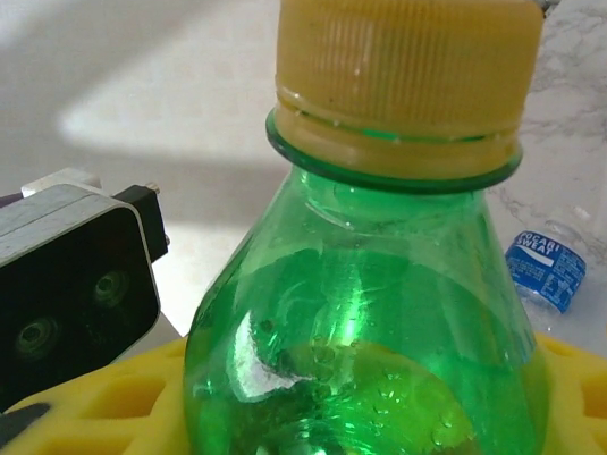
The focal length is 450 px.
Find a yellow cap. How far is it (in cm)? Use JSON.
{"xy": [404, 68], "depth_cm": 6.3}
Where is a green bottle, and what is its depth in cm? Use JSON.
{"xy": [361, 329], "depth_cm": 6.8}
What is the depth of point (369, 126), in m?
0.067
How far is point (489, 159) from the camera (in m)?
0.072
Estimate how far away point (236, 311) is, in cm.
7.3
